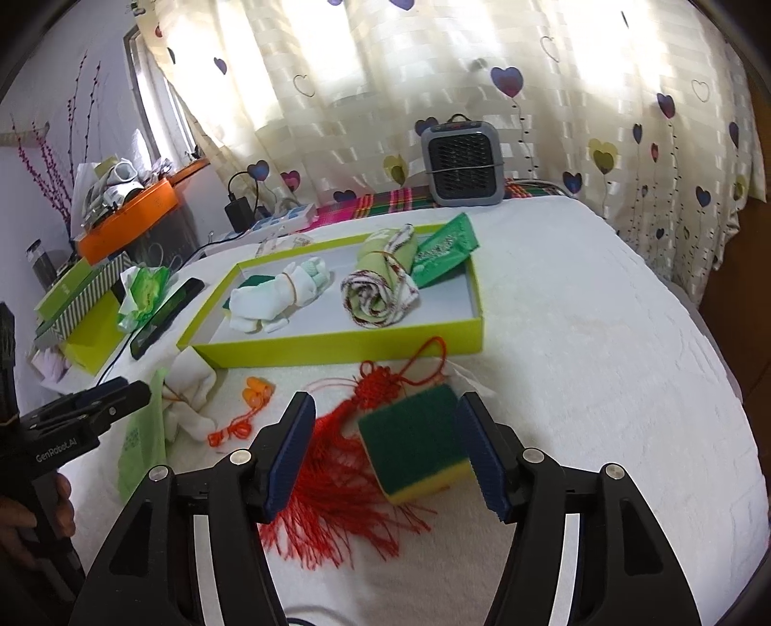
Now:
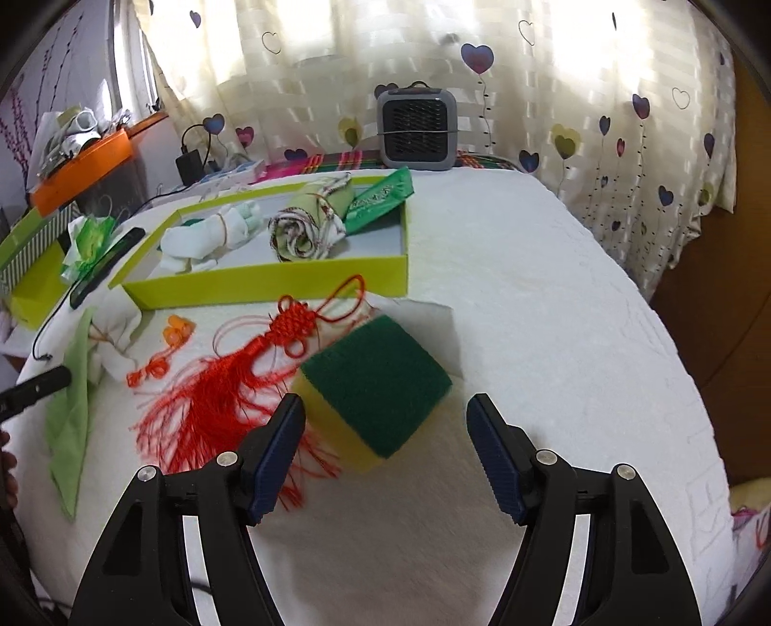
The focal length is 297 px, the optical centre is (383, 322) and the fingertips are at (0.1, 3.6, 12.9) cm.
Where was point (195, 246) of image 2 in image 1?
[265, 308]
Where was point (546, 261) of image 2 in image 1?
[606, 299]
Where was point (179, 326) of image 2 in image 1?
[260, 388]
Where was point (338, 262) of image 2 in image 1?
[417, 326]
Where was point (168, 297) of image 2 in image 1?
[242, 358]
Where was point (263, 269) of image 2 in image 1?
[342, 335]
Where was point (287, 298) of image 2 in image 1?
[368, 363]
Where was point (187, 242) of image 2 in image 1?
[256, 304]
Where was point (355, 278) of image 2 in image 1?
[435, 340]
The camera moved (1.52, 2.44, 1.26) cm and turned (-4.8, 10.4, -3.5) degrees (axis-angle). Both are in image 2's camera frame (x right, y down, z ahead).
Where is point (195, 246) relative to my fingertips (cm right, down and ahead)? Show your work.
In image 1: (265, 308)
Lens distortion: too large to triangulate
Estimated depth ≈ 21.0 cm
Right of the camera ≈ -16.1 cm
Down from the camera ≈ -6.5 cm
From the fingertips = (right, down, depth) - fingertips = (-16.1, -6.5, 21.0) - (0.1, 3.6, 12.9) = (-16.2, -10.1, 8.1) cm
Between the fingers? no
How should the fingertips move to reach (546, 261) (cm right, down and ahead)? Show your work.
In image 1: (606, 299)
Lens distortion: too large to triangulate
Estimated depth ≈ 22.5 cm
Right of the camera ≈ 14.1 cm
Down from the camera ≈ -5.3 cm
From the fingertips = (right, down, depth) - fingertips = (14.1, -5.3, 22.5) - (0.1, 3.6, 12.9) = (14.0, -8.9, 9.6) cm
Between the fingers? no
